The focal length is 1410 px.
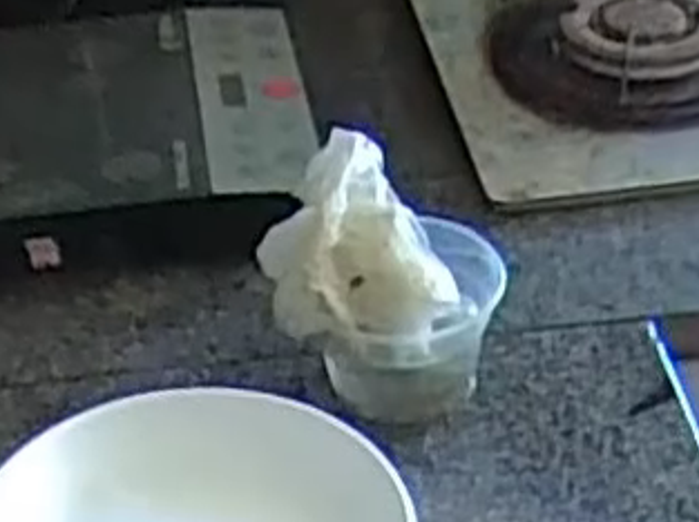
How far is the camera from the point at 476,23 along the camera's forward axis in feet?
3.88

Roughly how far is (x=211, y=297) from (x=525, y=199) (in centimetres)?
23.5

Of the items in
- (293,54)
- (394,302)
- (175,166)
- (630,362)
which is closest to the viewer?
(394,302)

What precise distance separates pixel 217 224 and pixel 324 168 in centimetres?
14.4

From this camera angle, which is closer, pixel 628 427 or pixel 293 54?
pixel 628 427

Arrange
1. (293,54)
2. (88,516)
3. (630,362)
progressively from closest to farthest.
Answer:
(88,516), (630,362), (293,54)

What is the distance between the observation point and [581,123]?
42.20 inches

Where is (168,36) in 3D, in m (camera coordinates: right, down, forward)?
(-0.141, -0.174, 1.128)

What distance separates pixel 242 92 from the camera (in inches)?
41.59

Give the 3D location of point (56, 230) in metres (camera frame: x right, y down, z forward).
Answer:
(-0.190, -0.019, 0.933)

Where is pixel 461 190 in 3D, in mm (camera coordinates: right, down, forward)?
(80, -50, 1011)

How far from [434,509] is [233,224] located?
0.867 feet

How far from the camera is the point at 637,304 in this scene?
0.91m

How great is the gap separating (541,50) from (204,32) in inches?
10.46

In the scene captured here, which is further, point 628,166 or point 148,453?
point 628,166

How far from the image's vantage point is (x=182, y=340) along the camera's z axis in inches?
36.00

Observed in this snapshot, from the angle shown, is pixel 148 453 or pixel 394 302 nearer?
pixel 148 453

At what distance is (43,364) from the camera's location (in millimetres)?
879

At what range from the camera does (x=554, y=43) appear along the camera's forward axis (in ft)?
3.68

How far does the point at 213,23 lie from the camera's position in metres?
1.14

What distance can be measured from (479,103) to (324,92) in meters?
0.13

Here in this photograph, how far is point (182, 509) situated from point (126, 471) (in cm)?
3.2

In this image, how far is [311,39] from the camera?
45.38 inches
